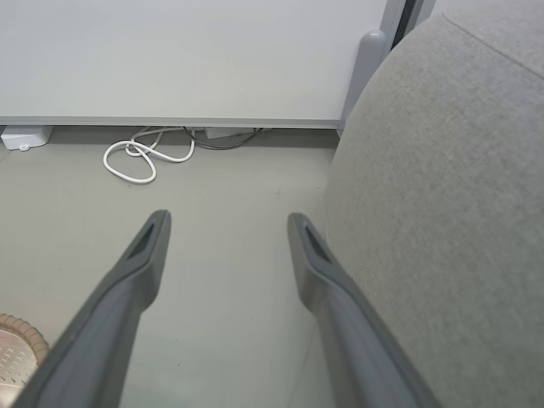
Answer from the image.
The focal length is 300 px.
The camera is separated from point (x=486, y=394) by 4.4 in.
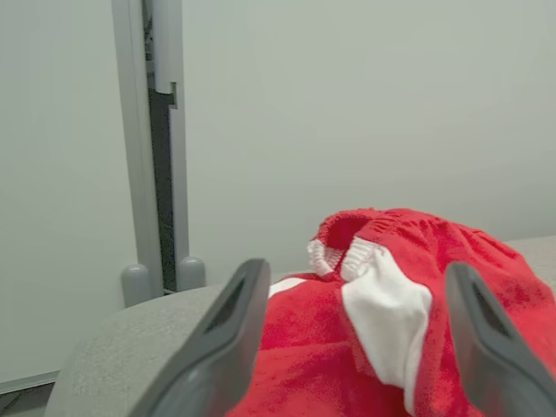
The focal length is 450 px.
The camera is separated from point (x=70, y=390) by 13.5 in.
